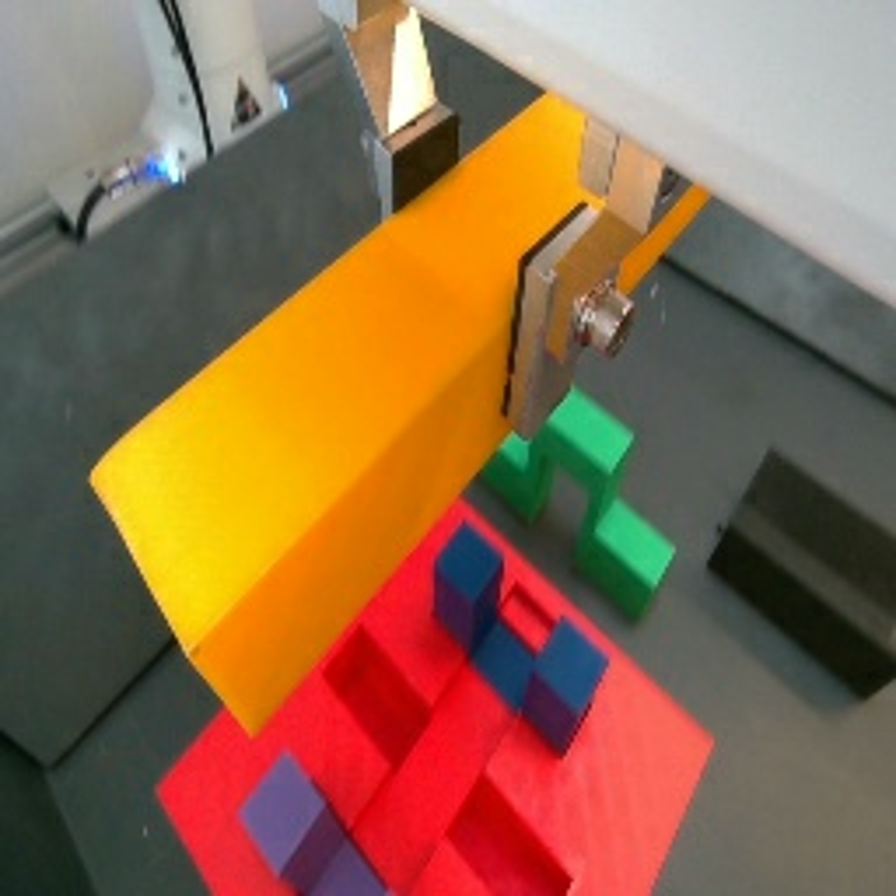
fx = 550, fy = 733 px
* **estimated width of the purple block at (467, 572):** 3.8 cm
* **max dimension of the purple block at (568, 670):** 5.3 cm
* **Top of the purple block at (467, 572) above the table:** 10.7 cm
